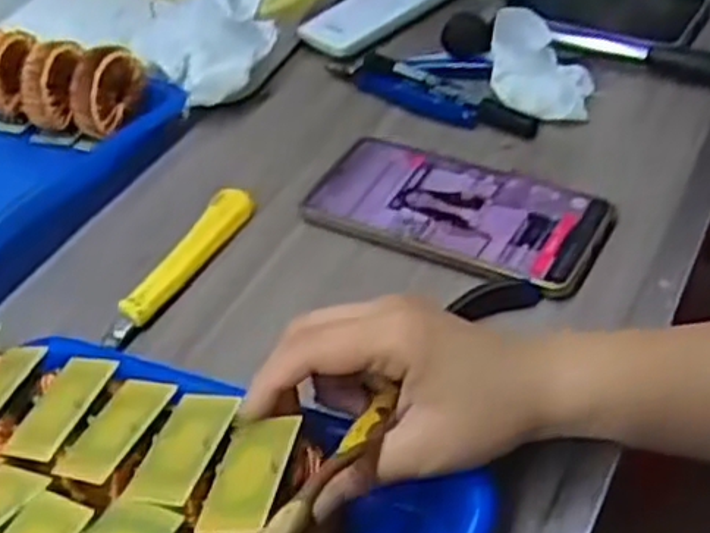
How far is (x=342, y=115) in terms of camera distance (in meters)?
0.64

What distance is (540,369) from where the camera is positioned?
0.39m

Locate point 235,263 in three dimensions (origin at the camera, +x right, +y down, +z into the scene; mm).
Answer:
(-67, -2, 541)

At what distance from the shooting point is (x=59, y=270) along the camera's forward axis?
1.744ft

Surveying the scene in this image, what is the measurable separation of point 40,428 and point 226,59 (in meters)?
0.32

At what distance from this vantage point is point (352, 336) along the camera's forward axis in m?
0.37

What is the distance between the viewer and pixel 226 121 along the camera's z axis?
64.7cm

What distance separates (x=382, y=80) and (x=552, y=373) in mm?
312

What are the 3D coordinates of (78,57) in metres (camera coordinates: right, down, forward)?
(-0.177, -0.133, 0.619)

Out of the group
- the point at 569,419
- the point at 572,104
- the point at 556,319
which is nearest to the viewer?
the point at 569,419

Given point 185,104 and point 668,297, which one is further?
point 185,104

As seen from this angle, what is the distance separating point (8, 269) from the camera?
0.54m

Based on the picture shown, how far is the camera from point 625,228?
532mm

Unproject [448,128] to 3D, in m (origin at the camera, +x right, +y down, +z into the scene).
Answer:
(0.060, -0.088, 0.616)

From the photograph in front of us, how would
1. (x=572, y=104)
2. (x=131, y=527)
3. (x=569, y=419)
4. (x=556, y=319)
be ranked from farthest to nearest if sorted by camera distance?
1. (x=572, y=104)
2. (x=556, y=319)
3. (x=569, y=419)
4. (x=131, y=527)

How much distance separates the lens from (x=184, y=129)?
2.092 ft

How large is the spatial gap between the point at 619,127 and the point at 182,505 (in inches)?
15.24

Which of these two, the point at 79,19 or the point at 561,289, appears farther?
the point at 79,19

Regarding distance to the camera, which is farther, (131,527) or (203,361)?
(203,361)

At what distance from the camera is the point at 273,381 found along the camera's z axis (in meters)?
0.37

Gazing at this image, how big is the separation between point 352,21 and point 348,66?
0.119 ft

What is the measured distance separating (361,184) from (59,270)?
178 millimetres

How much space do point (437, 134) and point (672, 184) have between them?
0.485 ft
